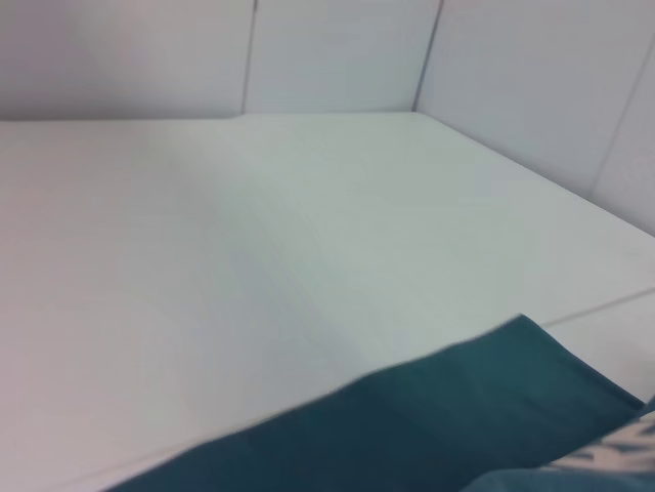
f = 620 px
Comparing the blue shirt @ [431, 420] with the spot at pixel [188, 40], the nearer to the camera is the blue shirt @ [431, 420].
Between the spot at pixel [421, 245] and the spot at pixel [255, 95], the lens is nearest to the spot at pixel [421, 245].
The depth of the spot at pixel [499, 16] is 102.6 centimetres.
